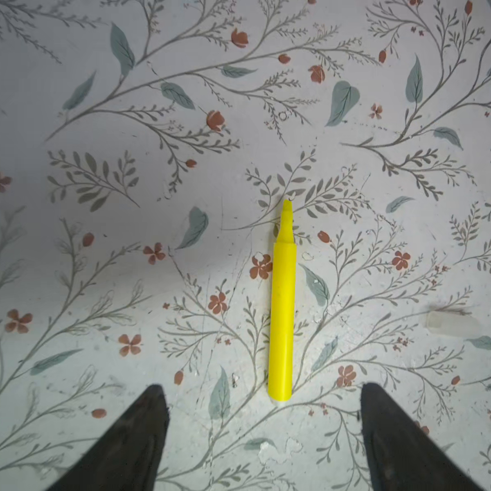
How close are the fingertips to the yellow pen at pixel (285, 249), distance-wise? Reply in plain English.
The yellow pen at pixel (285, 249) lies roughly 9.5 cm from the fingertips.
